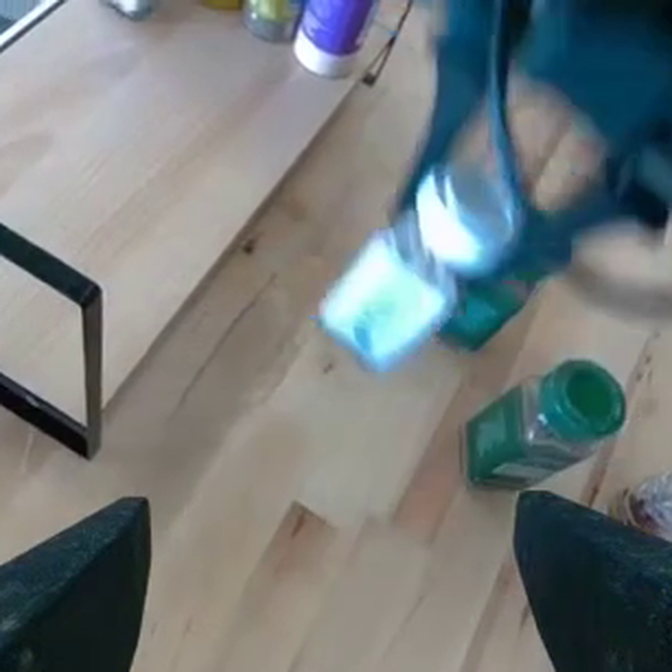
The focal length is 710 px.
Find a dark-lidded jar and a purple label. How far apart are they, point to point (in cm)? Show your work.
Dark-lidded jar: at (546, 425), depth: about 37.8 cm
Purple label: at (331, 33), depth: about 48.3 cm
Offset across the image: about 28.4 cm
Depth offset = 48.3 - 37.8 = 10.5 cm
Distance = sqrt(offset across the image^2 + depth offset^2) = sqrt(28.4^2 + 10.5^2) = 30.3 cm
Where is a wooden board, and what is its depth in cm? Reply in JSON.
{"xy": [121, 138], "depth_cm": 44.9}
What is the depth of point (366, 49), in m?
0.603
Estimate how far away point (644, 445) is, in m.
0.503
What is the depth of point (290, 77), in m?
0.506
